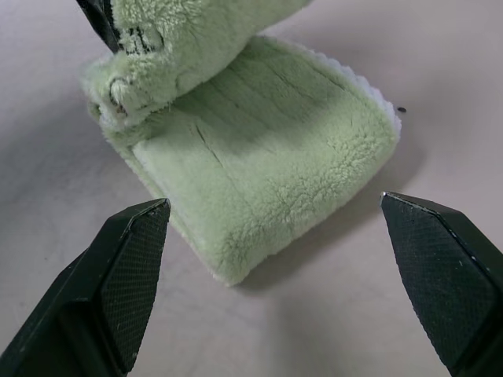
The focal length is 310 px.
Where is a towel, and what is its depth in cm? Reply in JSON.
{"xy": [266, 157], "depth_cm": 14.4}
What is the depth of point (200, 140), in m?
0.152
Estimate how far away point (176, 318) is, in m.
0.139
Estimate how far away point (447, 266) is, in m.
0.069
